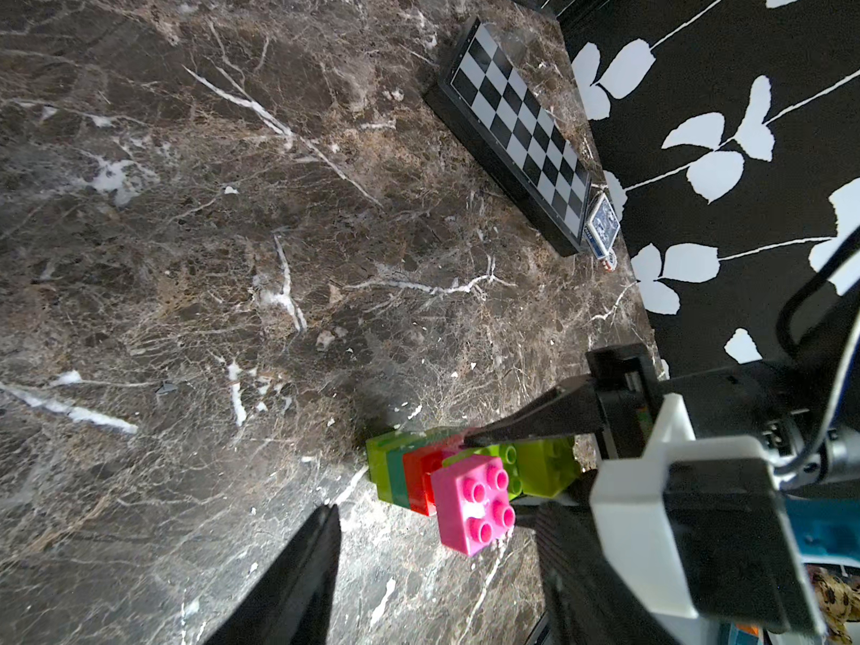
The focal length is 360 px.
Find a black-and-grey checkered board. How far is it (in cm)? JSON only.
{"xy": [497, 95], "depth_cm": 44.6}
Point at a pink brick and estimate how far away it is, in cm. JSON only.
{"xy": [472, 502], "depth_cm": 16.5}
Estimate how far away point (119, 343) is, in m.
0.209
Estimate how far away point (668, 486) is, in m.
0.097
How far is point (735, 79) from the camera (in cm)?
58.8
